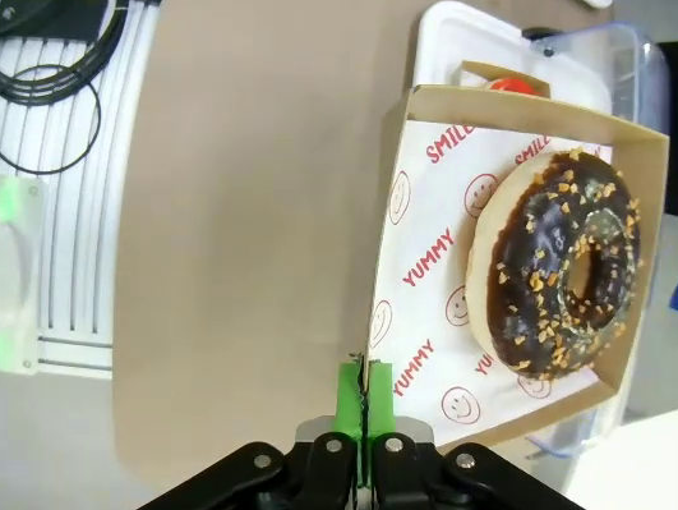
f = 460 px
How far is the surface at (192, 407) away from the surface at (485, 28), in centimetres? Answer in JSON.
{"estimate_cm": 49.9}
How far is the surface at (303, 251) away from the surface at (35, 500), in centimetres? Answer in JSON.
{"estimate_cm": 132.3}
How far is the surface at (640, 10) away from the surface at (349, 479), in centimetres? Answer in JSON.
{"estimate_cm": 268.2}
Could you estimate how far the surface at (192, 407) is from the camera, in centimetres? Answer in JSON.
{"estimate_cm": 42.0}
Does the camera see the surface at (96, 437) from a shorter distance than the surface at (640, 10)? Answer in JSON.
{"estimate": true}
